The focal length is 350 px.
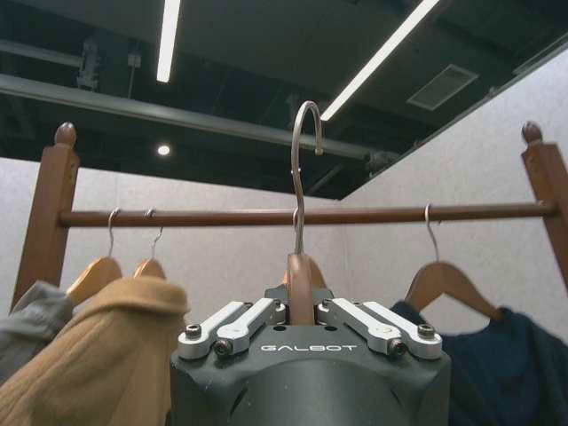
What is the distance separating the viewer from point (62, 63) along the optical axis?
3.56 meters

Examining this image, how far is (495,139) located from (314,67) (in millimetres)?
2406

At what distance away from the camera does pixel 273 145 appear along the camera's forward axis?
5.16 meters

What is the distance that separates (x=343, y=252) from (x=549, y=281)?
133.5 centimetres

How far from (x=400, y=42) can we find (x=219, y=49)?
5.371 feet

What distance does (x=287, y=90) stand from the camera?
173.41 inches

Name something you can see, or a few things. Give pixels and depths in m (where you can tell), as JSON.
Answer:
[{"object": "brown wooden hanger", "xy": [300, 277]}, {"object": "top bar", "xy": [222, 217], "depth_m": 0.482}, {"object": "metal hook", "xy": [296, 135]}]

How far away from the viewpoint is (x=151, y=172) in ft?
17.01

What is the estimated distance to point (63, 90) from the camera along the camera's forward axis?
3.35 m

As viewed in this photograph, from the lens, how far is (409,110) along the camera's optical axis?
419.6 cm

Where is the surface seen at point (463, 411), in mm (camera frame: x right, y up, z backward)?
(205, -218, -379)

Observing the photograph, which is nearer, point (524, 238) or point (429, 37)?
point (524, 238)

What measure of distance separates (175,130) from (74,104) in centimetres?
147.2

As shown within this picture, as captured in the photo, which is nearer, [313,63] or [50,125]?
[313,63]

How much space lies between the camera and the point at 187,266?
6.691 ft

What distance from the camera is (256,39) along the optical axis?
318.0 cm

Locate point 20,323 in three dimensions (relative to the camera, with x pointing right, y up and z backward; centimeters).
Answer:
(-22.9, -9.7, -30.6)

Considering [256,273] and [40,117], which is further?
[40,117]
